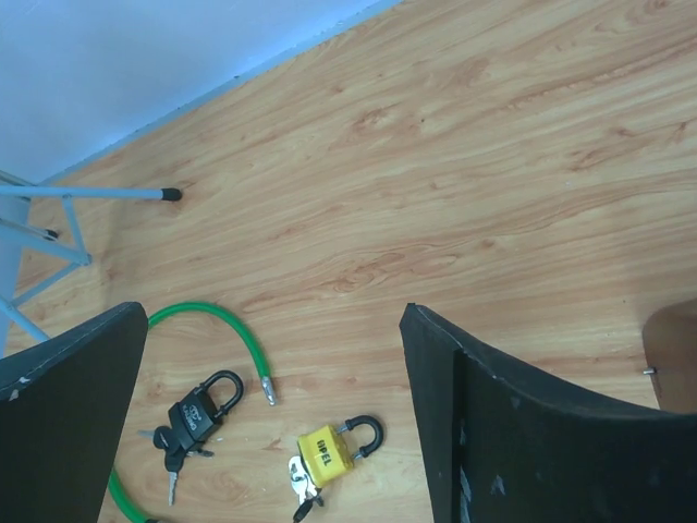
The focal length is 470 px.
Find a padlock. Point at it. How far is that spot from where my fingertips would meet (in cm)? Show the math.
Where the fingertips would meet: pixel (267, 315), depth ~ 14.9 cm
Padlock: pixel (323, 462), depth ~ 42.4 cm
Forward = object depth - fingertip depth = 42.4 - 14.9 = 27.5 cm
Right of the fingertips ~ 4.0 cm
Down from the fingertips ~ 16.7 cm
Distance = sqrt(forward**2 + right**2 + down**2) = sqrt(27.5**2 + 4.0**2 + 16.7**2) = 32.4 cm
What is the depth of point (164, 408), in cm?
58.9
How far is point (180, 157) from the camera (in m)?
0.73
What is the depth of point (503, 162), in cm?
44.2
